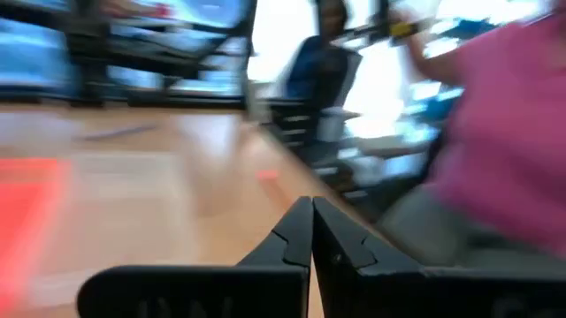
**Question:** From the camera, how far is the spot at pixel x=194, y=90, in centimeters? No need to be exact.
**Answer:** That's 78 cm.

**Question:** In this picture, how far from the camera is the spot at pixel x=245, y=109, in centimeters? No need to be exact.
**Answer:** The camera is 80 cm from the spot at pixel x=245, y=109.

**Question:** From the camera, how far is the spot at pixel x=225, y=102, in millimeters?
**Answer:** Roughly 791 mm from the viewpoint.

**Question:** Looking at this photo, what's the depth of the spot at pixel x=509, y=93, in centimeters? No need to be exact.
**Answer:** It's roughly 51 cm from the lens.

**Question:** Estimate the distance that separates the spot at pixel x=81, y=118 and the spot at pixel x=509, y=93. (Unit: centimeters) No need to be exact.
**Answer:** 81 cm

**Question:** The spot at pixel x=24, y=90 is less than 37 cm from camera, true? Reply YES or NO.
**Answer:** NO.

